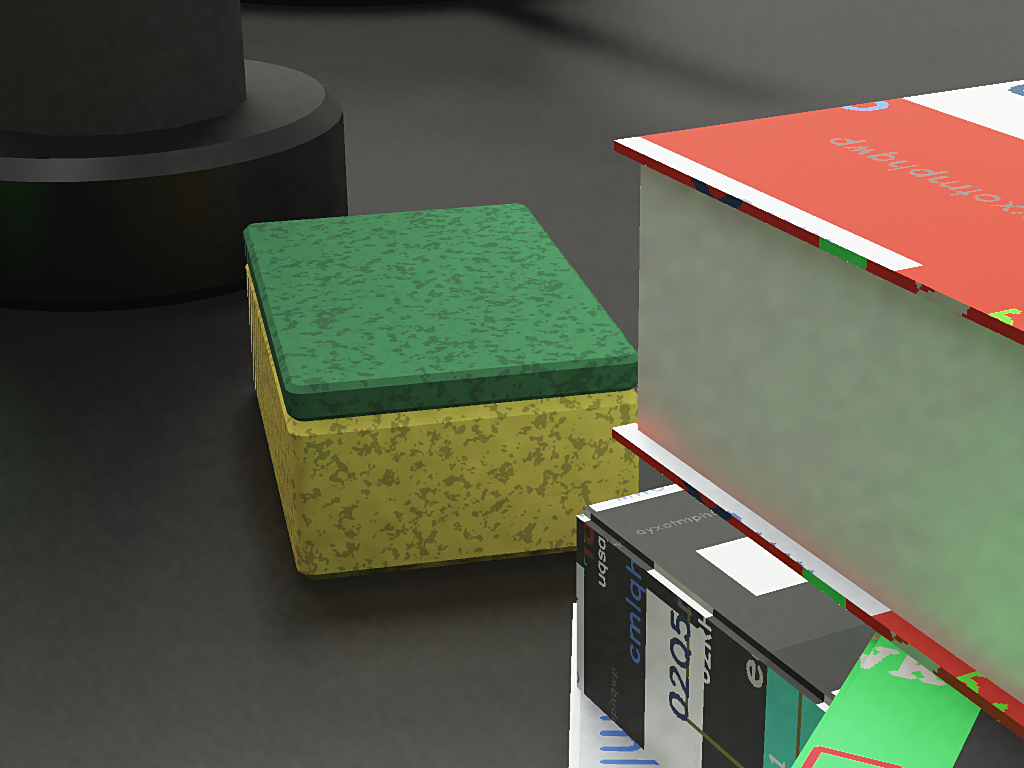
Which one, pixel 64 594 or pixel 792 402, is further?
pixel 64 594

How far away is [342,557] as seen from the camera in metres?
0.30

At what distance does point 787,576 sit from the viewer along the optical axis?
225mm

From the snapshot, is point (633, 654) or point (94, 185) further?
point (94, 185)

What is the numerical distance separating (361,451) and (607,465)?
0.04m

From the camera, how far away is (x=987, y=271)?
139mm

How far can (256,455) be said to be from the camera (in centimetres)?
34.6

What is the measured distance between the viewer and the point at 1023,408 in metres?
0.13

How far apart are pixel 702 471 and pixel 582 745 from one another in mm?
75

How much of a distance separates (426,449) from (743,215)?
140 mm

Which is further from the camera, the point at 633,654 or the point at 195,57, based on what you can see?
the point at 195,57

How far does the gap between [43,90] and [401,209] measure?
0.10m

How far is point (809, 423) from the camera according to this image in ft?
0.52

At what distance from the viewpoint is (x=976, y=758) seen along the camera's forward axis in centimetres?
13.4

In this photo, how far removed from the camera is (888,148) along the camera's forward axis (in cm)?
17.1

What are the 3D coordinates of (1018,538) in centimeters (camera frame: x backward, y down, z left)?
(-13.5, 1.1, -3.6)

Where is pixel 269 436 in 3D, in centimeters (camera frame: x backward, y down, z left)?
(-34.0, 0.9, 4.4)
